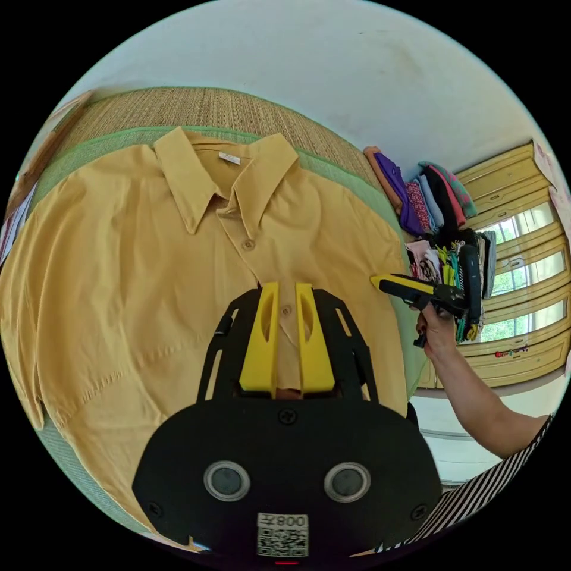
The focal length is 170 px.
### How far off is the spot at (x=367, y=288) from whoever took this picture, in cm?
38 cm.

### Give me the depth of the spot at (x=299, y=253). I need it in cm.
28 cm.

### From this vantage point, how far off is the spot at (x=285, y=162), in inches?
11 in.

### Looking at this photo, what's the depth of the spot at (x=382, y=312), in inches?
16 in.

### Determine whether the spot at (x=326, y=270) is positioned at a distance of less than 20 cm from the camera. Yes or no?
No.

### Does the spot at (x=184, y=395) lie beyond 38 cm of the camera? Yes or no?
No.

